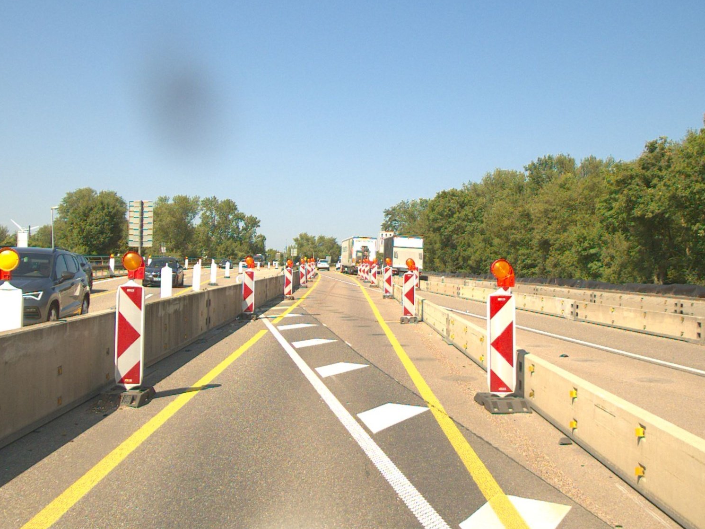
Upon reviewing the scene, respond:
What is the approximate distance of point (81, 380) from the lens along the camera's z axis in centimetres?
771

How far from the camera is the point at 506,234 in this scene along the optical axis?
70.8 meters

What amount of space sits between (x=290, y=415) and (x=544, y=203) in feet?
195

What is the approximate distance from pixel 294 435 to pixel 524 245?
63884mm

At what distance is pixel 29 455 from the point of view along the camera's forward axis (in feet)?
19.2

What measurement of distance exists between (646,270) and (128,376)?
42.2 metres

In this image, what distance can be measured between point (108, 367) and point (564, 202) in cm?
5621

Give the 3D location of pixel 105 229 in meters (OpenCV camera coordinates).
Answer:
(-23.42, -3.15, 71.58)

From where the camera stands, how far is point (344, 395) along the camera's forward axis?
29.1 feet

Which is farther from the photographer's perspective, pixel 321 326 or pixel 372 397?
pixel 321 326

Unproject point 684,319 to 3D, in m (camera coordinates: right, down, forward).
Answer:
(10.07, 1.57, 23.60)

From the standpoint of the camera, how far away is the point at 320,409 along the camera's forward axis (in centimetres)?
803

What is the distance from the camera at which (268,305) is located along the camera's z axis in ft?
86.0

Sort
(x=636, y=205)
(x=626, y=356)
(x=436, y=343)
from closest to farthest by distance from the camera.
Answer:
(x=626, y=356), (x=436, y=343), (x=636, y=205)

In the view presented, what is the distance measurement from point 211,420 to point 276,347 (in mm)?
6326

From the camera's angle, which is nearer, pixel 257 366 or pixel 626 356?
pixel 257 366

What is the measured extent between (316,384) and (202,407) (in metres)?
2.04

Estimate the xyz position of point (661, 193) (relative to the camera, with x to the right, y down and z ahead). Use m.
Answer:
(15.81, -3.48, 39.79)

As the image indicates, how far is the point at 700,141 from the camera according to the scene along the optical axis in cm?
4050

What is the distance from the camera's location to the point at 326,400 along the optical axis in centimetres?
855

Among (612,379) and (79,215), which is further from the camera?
(79,215)

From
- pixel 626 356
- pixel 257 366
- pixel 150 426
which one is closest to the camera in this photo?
pixel 150 426

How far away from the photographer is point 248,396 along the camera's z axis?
8662 mm
